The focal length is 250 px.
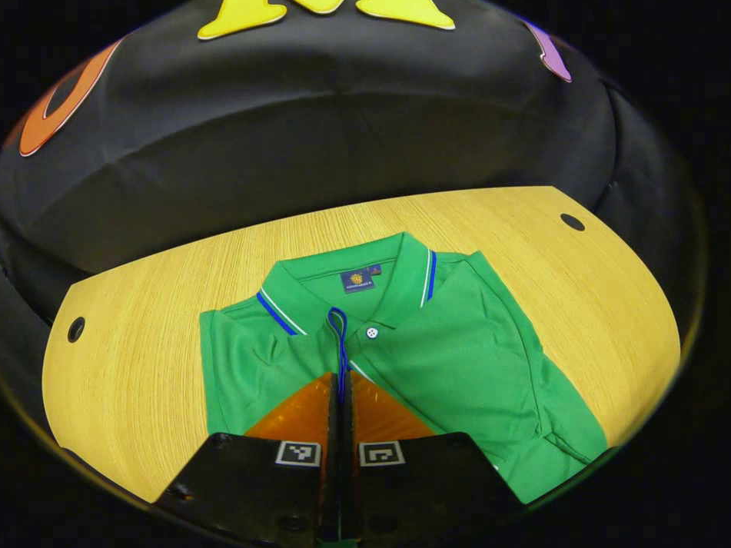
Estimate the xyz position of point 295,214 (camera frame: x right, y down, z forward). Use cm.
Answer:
(-9.5, -9.4, 31.8)

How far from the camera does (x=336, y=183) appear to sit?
0.301 metres

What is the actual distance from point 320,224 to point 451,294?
0.612ft

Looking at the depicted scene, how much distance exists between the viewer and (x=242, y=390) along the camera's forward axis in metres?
0.142

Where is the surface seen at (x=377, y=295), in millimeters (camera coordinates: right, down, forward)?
(10, 21, 210)

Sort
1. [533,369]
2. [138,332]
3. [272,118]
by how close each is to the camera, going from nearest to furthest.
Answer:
[533,369]
[138,332]
[272,118]

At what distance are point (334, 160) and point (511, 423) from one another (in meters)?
0.346

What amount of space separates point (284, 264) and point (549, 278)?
285 millimetres

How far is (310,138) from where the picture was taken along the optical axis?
0.803 ft

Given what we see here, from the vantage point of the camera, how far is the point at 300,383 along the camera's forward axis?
15.0 centimetres

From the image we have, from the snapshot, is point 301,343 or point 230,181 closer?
point 301,343

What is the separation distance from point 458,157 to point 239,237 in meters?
0.335

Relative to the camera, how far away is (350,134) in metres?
0.253

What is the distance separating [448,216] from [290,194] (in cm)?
20.9

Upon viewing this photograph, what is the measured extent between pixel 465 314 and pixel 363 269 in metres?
0.104

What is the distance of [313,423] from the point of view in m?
0.084

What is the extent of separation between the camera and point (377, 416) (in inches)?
3.63

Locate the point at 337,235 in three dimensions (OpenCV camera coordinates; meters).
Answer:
(-0.031, -0.050, 0.278)

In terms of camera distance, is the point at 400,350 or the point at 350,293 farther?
the point at 350,293

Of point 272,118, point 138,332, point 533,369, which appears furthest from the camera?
point 272,118

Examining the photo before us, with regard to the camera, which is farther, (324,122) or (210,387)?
(324,122)

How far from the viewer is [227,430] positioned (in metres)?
0.116

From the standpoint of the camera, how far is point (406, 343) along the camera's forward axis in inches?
6.60
